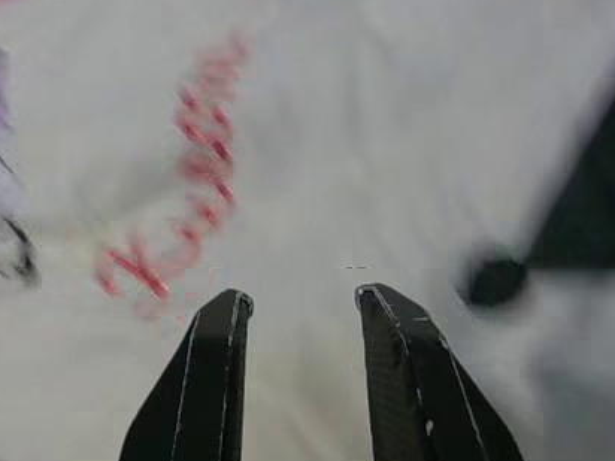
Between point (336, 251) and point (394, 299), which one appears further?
point (336, 251)

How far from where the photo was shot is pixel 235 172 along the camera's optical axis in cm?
22.9

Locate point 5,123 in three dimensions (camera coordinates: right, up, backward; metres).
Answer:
(-0.170, 0.061, -0.336)

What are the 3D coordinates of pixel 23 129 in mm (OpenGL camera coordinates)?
(-154, 55, -324)

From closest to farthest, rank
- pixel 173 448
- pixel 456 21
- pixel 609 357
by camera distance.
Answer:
pixel 173 448, pixel 609 357, pixel 456 21

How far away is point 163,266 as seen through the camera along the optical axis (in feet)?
0.753

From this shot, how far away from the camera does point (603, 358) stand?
0.464 feet

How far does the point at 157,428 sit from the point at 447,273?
0.109 metres

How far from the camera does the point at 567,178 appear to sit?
0.527 ft

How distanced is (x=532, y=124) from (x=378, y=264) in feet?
0.184

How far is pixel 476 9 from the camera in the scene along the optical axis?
0.658ft

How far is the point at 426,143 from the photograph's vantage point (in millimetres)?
188

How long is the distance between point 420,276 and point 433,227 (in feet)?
0.049

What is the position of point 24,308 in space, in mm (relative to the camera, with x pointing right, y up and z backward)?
(-129, -36, -272)

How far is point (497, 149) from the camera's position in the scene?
0.174 metres

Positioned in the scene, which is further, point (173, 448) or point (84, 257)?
point (84, 257)

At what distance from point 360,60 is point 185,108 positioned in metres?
0.080

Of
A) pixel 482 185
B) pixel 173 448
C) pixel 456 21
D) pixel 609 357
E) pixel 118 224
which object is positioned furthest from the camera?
pixel 118 224

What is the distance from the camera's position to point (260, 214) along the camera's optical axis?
8.40 inches

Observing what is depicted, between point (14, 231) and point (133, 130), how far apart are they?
0.086 m

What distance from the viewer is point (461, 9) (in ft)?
0.669

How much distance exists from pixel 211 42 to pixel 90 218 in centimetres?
9.4

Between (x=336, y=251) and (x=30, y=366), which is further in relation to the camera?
(x=30, y=366)
